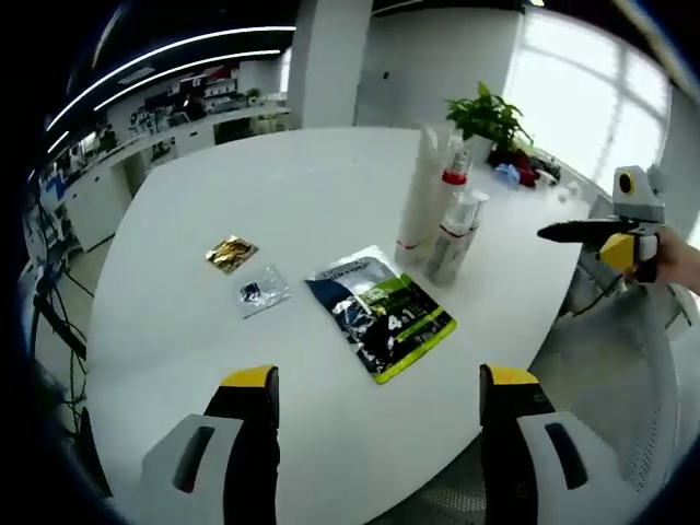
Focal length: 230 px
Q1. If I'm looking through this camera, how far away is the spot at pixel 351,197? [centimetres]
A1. 44.3 cm

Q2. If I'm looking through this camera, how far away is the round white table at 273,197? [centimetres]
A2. 41.2 cm

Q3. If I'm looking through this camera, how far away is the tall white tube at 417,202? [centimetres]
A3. 25.0 cm

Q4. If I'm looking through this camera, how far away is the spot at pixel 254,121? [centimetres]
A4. 229.0 cm

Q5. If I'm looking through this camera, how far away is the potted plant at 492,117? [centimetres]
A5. 74.7 cm

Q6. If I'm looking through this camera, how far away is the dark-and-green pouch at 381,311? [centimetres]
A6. 25.2 cm

